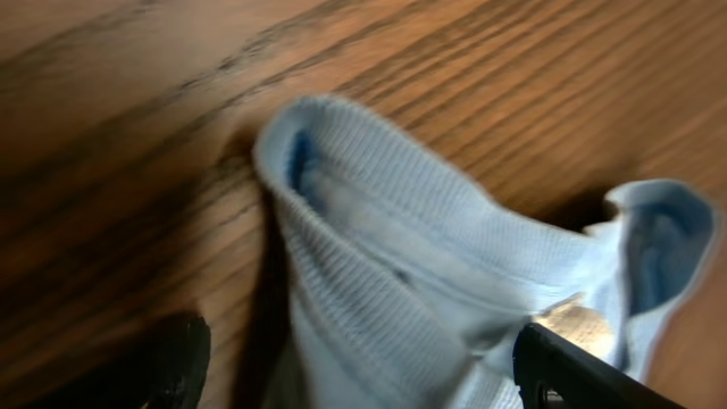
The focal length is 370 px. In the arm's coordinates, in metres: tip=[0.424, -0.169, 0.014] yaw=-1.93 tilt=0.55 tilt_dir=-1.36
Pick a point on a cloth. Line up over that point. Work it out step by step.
Cloth: pixel (427, 270)
Going straight down, the gripper lands at: (350, 324)
Gap right in the image ≈ 0.026 m
Gap up in the image ≈ 0.012 m
Image right, in the arm's axes = (cos(yaw), sin(yaw)) = (cos(-1.93), sin(-1.93)) = (-0.352, -0.936)
Image up, in the arm's axes = (-sin(yaw), cos(yaw)) = (0.936, -0.352)
Move = gap right · image right + gap up · image up = 0.026 · (-0.352, -0.936) + 0.012 · (0.936, -0.352) = (0.002, -0.029) m
Target = tip + move = (0.424, -0.169) + (0.002, -0.029) = (0.426, -0.198) m
Distance to move = √(0.002² + (-0.029)²) = 0.029 m
Lined up already (within 0.02 m)? 0.029 ≥ 0.02, so no
